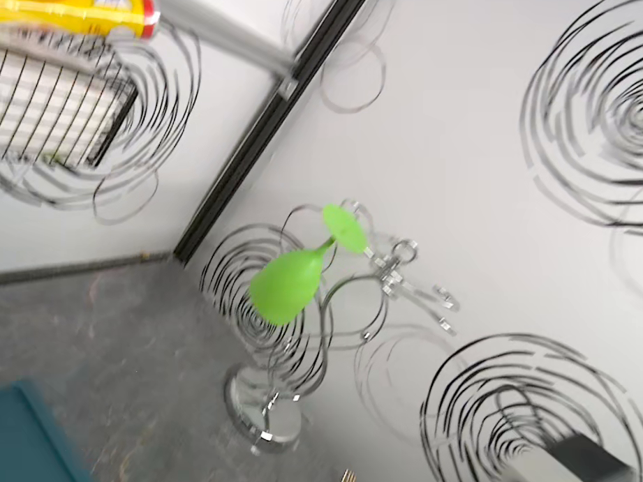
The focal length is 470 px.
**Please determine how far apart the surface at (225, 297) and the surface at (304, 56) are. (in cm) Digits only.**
46.8

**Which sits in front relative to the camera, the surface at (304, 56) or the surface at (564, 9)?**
surface at (564, 9)

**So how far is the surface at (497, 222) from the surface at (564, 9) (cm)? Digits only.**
29.7

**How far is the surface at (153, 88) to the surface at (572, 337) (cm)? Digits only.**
70.0

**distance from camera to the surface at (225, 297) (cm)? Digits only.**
96.2

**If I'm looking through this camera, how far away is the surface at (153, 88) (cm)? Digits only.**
66.0

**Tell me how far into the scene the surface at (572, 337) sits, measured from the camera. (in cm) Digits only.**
71.5

